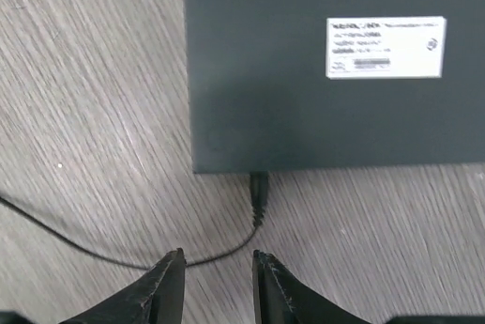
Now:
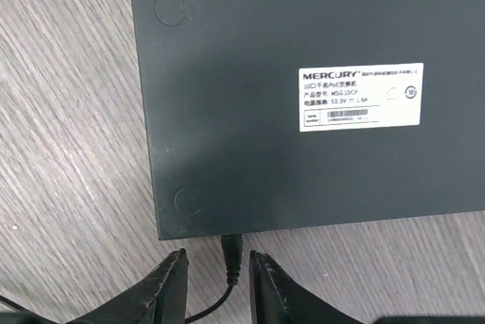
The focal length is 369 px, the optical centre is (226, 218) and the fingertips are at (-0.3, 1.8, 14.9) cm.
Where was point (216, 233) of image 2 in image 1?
[244, 171]
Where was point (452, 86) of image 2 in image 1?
[472, 41]
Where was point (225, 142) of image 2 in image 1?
[256, 85]
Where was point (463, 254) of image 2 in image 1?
[477, 221]
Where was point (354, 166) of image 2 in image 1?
[375, 113]
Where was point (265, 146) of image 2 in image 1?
[293, 90]
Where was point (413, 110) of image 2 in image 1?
[433, 61]
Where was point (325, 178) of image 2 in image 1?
[346, 124]
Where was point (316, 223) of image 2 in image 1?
[337, 167]
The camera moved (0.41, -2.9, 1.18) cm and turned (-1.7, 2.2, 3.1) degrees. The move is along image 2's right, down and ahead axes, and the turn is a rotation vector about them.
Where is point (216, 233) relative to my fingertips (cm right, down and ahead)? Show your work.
Match in image 1: (244, 171)
Lens distortion: small
With the camera's turn undone = (244, 171) rotated by (1.7, -2.2, -3.1) degrees = (227, 159)
Disparity in y = 159 - 233 = -74 px
Pixels from centre = 159 - 218 = -59 px
Depth = (focal length · move down - pixels from centre · move ahead) / disparity = (369 · (-2.9) - (-59) · 1.18) / (-74) = (-1070.1 - (-69.62)) / (-74) = -1000.48 / (-74) = 13.5 cm
Right of the camera = (x - centre x) · depth / focal length = (216 - 226) · 13.5 / 369 = -0.4 cm
Down from the camera = (y - centre y) · depth / focal length = (233 - 218) · 13.5 / 369 = 0.5 cm
Offset = (right, down, depth) - fingertips = (-0.4, 0.5, 13.5) - (-0.3, 1.8, 14.9) = (-0.1, -1.3, -1.4) cm
Would closing now pinch that exact spot? no
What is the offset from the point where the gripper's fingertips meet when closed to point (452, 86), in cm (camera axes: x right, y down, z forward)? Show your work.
Match in image 1: (472, 41)
Lens distortion: small
With the camera's turn undone = (472, 41) rotated by (1.7, -2.2, -3.1) degrees = (446, 19)
Disparity in y = 19 - 86 = -67 px
Pixels from centre = 19 - 218 = -199 px
Depth = (focal length · move down - pixels from centre · move ahead) / disparity = (369 · (-2.9) - (-199) · 1.18) / (-67) = (-1070.1 - (-234.82)) / (-67) = -835.28 / (-67) = 12.5 cm
Right of the camera = (x - centre x) · depth / focal length = (452 - 226) · 12.5 / 369 = 7.7 cm
Down from the camera = (y - centre y) · depth / focal length = (86 - 218) · 12.5 / 369 = -4.5 cm
Offset = (right, down, depth) - fingertips = (7.7, -4.5, 12.5) - (-0.3, 1.8, 14.9) = (8.0, -6.3, -2.4) cm
Would closing now pinch that exact spot? no
